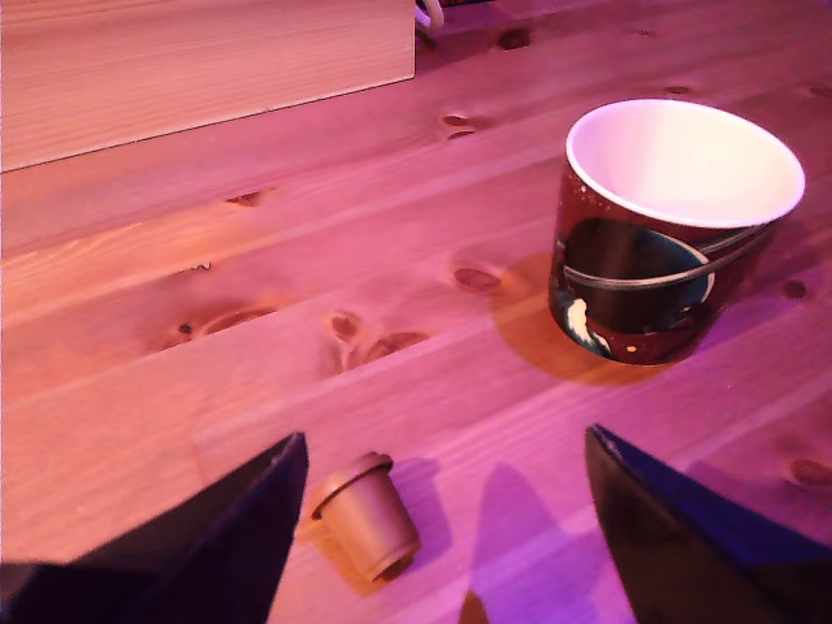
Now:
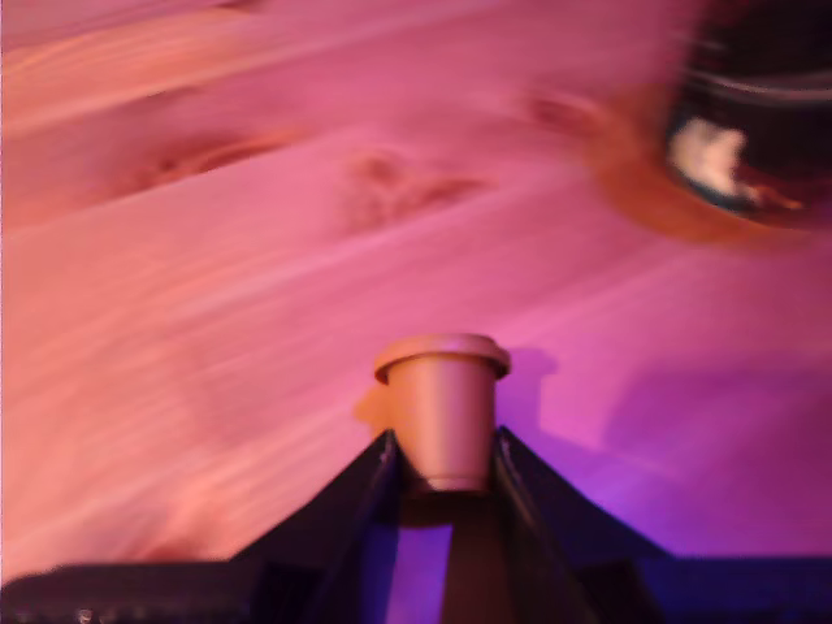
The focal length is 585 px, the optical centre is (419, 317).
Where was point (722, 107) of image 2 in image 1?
[570, 286]
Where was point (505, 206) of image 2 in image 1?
[431, 351]
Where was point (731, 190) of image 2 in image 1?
[589, 338]
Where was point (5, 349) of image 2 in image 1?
[69, 470]
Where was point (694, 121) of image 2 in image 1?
[557, 292]
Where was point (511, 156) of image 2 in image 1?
[438, 313]
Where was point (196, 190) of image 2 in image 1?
[208, 346]
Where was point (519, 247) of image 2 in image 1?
[440, 382]
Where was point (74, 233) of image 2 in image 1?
[118, 382]
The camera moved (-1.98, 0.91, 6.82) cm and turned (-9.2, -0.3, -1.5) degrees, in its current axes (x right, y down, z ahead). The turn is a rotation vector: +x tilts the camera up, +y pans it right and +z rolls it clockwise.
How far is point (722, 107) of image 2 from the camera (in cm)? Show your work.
Match in image 1: (570, 286)
Lens distortion: small
Without the rotation = (570, 286) rotated by (9.2, 0.3, 1.5) degrees = (579, 194)
Shift in x = 579 - 722 = -143 px
Pixels from centre = 579 - 419 = 160 px
Depth = (focal length * move right - pixels from centre * move ahead) / shift = (585 * (-1.98) - 160 * 6.82) / (-143) = (-1158.3 - 1091.2) / (-143) = -2249.5 / (-143) = 15.7 cm
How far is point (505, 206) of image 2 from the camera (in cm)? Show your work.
Match in image 1: (431, 351)
Lens distortion: small
Without the rotation = (431, 351) rotated by (9.2, 0.3, 1.5) degrees = (434, 257)
Shift in x = 434 - 505 = -71 px
Pixels from centre = 434 - 419 = 15 px
Depth = (focal length * move right - pixels from centre * move ahead) / shift = (585 * (-1.98) - 15 * 6.82) / (-71) = (-1158.3 - 102.3) / (-71) = -1260.6 / (-71) = 17.8 cm
